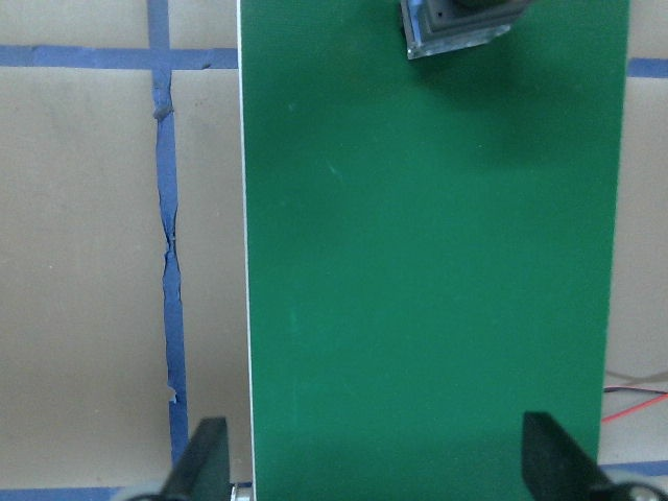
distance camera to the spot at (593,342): 20.1 cm.
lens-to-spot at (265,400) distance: 19.7 cm.
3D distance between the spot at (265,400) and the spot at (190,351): 8.7 cm.
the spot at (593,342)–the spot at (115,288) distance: 23.3 cm.
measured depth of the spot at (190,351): 26.7 cm.
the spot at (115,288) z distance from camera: 25.9 cm.
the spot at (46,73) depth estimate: 24.2 cm.
